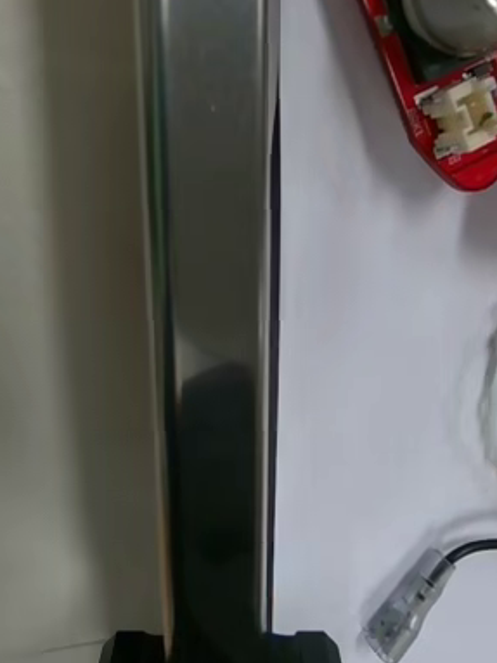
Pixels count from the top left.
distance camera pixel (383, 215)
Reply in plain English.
The z-distance from the camera to pixel (383, 215) is 11 centimeters.
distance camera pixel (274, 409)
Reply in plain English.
The z-distance from the camera to pixel (274, 409) is 12 centimeters.
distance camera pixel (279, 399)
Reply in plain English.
The z-distance from the camera to pixel (279, 399) is 12 centimeters.
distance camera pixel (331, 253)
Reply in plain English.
The z-distance from the camera to pixel (331, 253) is 11 centimeters.
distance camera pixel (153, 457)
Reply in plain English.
The z-distance from the camera to pixel (153, 457) is 11 centimeters.
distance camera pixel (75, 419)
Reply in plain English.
The z-distance from the camera to pixel (75, 419) is 11 centimeters.
